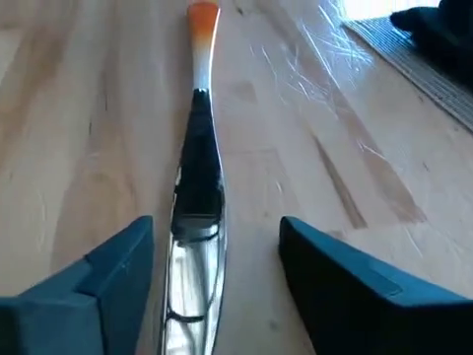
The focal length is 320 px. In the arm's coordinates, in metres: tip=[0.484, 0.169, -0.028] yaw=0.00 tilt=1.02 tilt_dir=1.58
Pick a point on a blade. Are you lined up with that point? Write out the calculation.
Blade: at (196, 187)
Where the gripper would land if it went straight down: (222, 232)
Offset right in the image ~ -0.008 m
Offset up in the image ~ 0.016 m
Image right, in the arm's axes = (cos(yaw), sin(yaw)) = (cos(0.00), sin(0.00)) = (1.000, 0.000)
Image up, in the arm's axes = (-sin(yaw), cos(yaw)) = (0.000, 1.000)
Move = offset right * image right + offset up * image up = -0.008 * (1.000, 0.000) + 0.016 * (0.000, 1.000) = (-0.008, 0.016) m
New position = tip + move = (0.484, 0.169) + (-0.008, 0.016) = (0.476, 0.185) m
Distance to move = sqrt((-0.008)**2 + 0.016**2) = 0.018 m
Lined up (within 0.02 m)? 0.018 < 0.02, so yes
